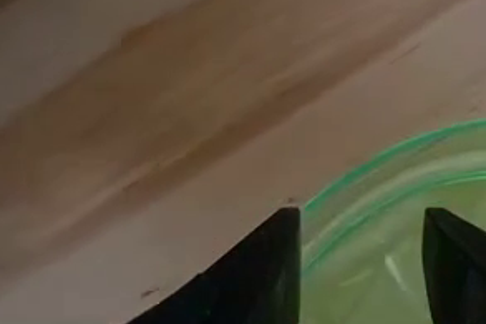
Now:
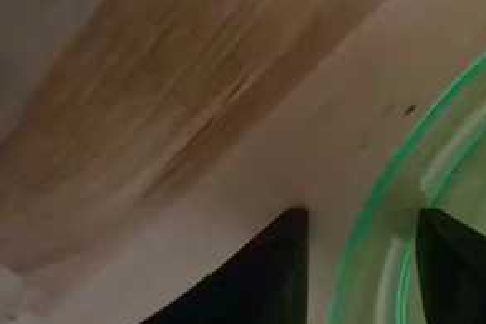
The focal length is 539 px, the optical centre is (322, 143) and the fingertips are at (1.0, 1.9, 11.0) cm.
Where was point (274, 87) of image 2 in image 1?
[194, 163]
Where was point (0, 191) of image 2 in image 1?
out of view
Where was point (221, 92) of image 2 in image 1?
[152, 158]
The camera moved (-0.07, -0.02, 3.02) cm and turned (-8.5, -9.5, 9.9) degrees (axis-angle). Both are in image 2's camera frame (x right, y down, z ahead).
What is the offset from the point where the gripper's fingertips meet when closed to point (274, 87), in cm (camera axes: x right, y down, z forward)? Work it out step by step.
In image 1: (194, 163)
Lens distortion: small, but the shift is too small to rely on once the turn is undone
Depth ≈ 10.0 cm
Right of the camera = (x − centre x) × depth / focal length = (274 − 322) × 10.0 / 539 = -0.9 cm
Down from the camera = (y − centre y) × depth / focal length = (87 − 143) × 10.0 / 539 = -1.0 cm
Offset = (right, down, depth) − fingertips = (-0.9, -1.0, 10.0) − (1.0, 1.9, 11.0) = (-1.9, -2.9, -1.0) cm
Would the fingertips close on that exact spot? no
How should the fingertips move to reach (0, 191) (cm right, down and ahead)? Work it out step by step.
In image 1: out of view, so can't triangulate
Depth ≈ 10.0 cm
Right of the camera = (x − centre x) × depth / focal length = (0 − 322) × 10.0 / 539 = -6.0 cm
Down from the camera = (y − centre y) × depth / focal length = (191 − 143) × 10.0 / 539 = 0.9 cm
Offset = (right, down, depth) − fingertips = (-6.0, 0.9, 10.0) − (1.0, 1.9, 11.0) = (-7.0, -1.0, -1.0) cm
Would the fingertips close on that exact spot? no
